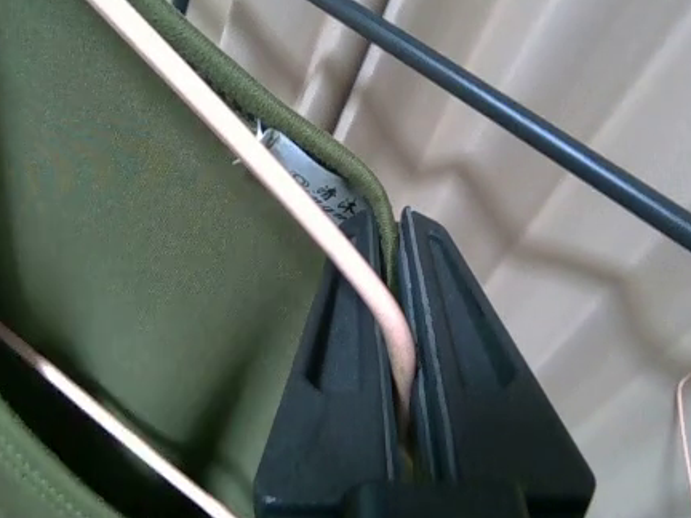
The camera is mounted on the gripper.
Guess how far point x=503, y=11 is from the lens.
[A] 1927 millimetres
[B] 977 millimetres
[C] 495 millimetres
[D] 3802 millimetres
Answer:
C
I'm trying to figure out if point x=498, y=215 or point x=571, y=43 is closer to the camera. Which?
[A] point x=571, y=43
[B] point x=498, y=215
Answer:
A
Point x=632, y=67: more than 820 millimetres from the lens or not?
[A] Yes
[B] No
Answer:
B
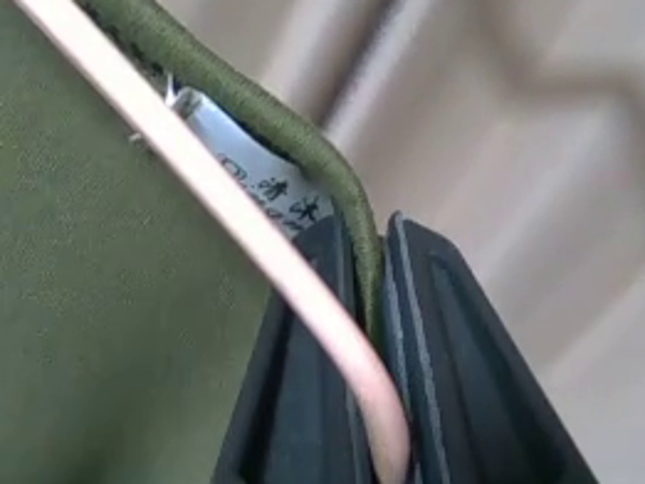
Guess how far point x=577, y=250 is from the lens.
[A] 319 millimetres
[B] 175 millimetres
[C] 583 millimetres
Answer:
C
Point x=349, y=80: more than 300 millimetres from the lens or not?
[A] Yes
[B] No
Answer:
A
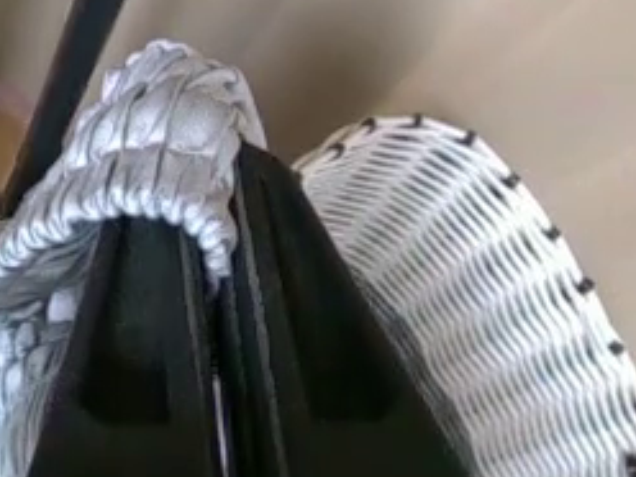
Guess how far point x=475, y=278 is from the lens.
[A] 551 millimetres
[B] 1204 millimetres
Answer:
A
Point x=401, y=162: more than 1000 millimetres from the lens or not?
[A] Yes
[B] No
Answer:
B
